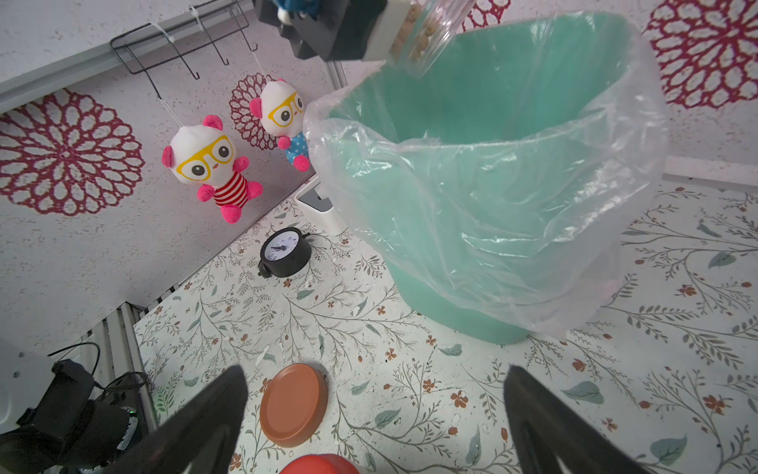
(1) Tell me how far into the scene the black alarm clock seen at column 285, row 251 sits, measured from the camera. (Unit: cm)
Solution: 49.8
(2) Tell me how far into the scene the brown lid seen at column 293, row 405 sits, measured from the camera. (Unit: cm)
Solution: 32.2
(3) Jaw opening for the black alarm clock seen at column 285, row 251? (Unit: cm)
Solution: 9.7
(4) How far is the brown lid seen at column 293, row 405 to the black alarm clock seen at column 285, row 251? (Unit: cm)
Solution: 25.1
